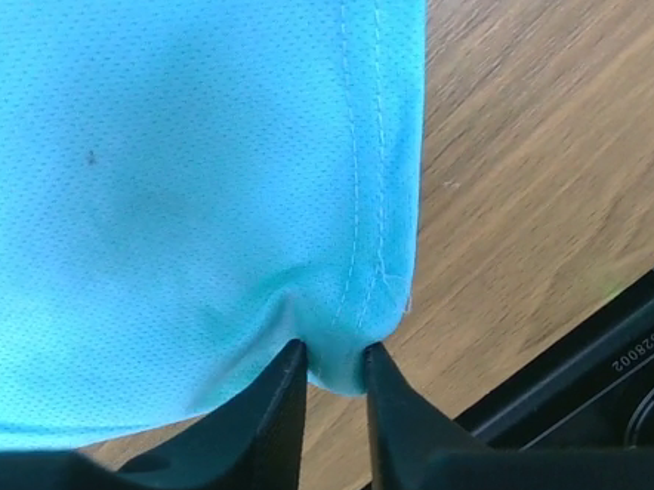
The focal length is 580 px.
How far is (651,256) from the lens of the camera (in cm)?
17.0

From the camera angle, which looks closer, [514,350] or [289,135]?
[289,135]

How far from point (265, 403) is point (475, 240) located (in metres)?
0.08

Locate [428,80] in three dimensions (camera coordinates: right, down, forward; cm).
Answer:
(2.2, -3.5, 12.7)

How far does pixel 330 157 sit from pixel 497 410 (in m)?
0.12

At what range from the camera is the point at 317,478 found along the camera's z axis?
0.628 feet

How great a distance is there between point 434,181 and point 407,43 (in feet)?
0.11

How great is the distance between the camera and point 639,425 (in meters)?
0.19

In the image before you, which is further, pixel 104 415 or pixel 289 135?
pixel 104 415

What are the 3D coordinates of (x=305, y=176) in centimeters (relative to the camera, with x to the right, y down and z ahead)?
(-0.5, -1.5, 13.0)

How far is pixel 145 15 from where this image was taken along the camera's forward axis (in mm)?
108

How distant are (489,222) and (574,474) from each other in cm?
12.3

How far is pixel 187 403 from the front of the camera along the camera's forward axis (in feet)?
0.51

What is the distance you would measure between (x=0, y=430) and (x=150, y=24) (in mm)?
107

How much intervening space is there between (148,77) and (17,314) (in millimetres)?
62

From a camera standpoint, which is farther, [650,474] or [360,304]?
[360,304]

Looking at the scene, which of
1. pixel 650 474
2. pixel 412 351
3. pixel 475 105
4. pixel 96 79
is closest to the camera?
pixel 650 474

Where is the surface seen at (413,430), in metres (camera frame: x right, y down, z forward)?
(0.013, 0.028, 0.087)

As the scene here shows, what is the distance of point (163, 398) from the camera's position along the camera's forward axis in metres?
0.15

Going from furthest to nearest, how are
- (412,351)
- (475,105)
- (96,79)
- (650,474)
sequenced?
(412,351)
(475,105)
(96,79)
(650,474)

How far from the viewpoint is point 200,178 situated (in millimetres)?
125

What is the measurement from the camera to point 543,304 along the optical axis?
6.71 inches

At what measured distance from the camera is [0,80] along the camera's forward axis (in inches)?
4.28
